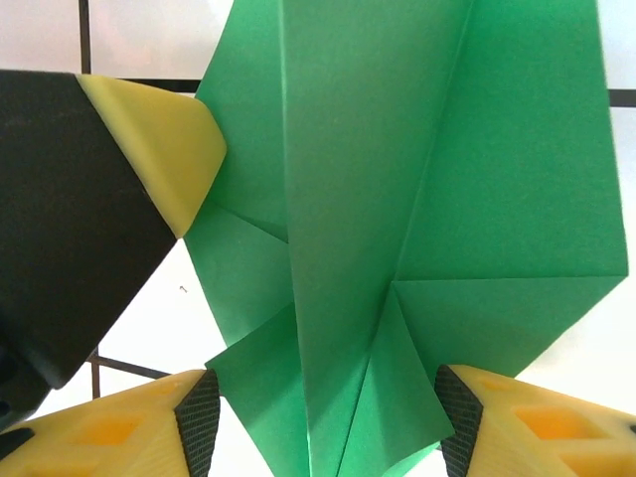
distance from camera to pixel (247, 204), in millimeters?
about 113 millimeters
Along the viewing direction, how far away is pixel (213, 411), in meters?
about 0.093 meters
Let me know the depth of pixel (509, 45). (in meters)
about 0.081 meters
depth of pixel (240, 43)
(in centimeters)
about 10.1 centimeters
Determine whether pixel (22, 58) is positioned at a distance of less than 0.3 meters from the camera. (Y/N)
Y
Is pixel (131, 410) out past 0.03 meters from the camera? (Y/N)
Y
